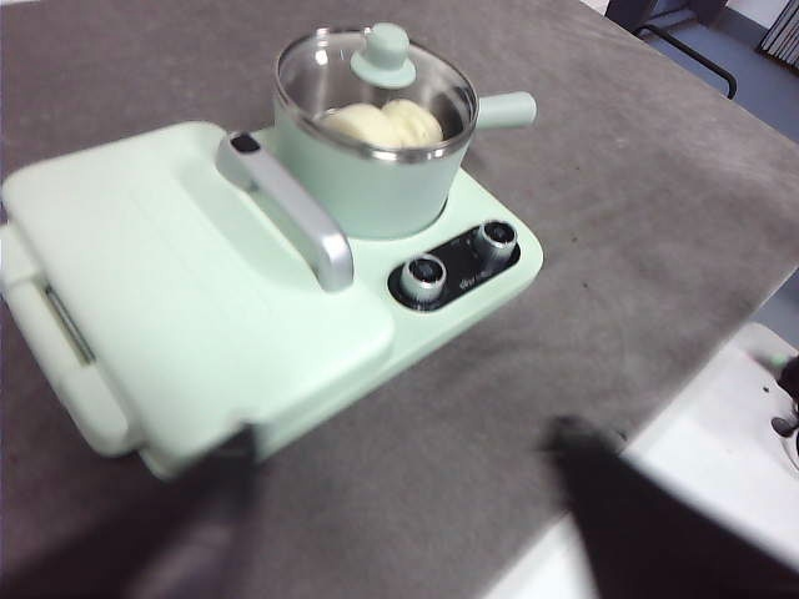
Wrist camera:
| side offset from the fingertips to the handle near (x=503, y=111) | 3.3 inches right |
| forward reach from the fingertips to the handle near (x=503, y=111) | 16.9 inches |
